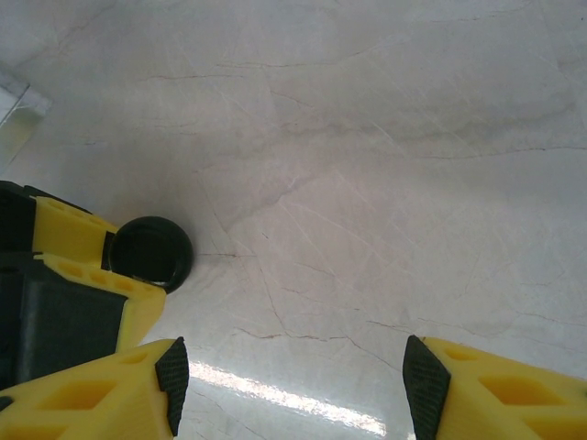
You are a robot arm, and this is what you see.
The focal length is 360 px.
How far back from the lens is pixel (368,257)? 20.7 cm
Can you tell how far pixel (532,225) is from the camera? 19.0 cm
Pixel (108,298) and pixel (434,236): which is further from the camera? pixel (434,236)
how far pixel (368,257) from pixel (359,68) 10.9 cm
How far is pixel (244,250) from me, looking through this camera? 22.1 cm
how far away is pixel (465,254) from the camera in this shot 19.6 cm
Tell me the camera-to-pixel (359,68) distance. 20.7 cm
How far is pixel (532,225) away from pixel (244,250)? 16.1 cm
